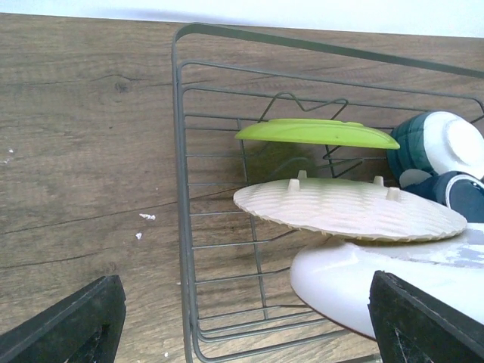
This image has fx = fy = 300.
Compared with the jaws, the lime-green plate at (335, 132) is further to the right in the image.
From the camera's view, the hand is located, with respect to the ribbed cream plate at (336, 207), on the left.
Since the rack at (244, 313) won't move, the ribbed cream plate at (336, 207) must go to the left in the image to meet it.
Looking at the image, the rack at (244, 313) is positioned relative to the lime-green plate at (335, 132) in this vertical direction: down.
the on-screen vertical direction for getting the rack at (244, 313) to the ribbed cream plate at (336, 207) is up
